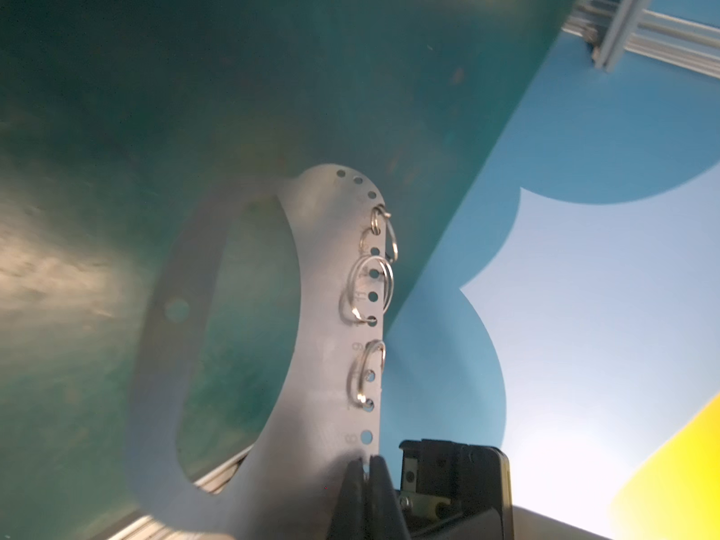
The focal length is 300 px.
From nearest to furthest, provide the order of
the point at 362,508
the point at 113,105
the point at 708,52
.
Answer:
the point at 362,508 → the point at 113,105 → the point at 708,52

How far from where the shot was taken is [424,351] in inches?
25.81

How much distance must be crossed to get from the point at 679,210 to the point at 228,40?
0.666 meters

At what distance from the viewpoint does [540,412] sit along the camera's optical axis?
56.2 centimetres

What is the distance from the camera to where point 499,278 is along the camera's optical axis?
1.960 feet

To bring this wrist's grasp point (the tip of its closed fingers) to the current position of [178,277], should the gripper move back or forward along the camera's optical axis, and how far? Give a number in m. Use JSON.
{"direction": "forward", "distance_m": 0.071}

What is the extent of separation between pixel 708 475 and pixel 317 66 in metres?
0.775

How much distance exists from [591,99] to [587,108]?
0.014 m

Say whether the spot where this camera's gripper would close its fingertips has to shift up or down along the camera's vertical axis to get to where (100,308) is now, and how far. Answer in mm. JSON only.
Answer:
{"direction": "up", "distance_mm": 44}

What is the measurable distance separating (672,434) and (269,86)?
0.736m

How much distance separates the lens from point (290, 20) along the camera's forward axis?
146 mm

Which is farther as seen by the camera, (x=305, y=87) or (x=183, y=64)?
(x=305, y=87)

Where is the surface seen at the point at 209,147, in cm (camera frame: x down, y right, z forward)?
(-5.0, -6.8, 14.3)

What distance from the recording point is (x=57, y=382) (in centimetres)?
13.3

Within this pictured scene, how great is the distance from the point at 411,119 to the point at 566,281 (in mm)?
454

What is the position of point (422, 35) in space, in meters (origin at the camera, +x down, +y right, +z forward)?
(-0.153, 0.045, 0.231)

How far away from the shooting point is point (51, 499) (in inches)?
6.20

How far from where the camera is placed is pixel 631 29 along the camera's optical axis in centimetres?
46.6

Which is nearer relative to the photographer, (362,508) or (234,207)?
(362,508)

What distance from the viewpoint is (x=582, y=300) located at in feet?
1.767

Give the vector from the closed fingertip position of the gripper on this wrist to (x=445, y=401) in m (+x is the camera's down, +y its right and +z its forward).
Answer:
(0.211, 0.188, 0.549)

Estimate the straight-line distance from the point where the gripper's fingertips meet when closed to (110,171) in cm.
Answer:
13.4

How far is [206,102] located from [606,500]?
0.786 metres

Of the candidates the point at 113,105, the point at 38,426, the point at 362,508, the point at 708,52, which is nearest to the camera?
the point at 362,508

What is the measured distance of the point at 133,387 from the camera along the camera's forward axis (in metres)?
0.169

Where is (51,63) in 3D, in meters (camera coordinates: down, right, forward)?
(-0.055, -0.088, 0.094)
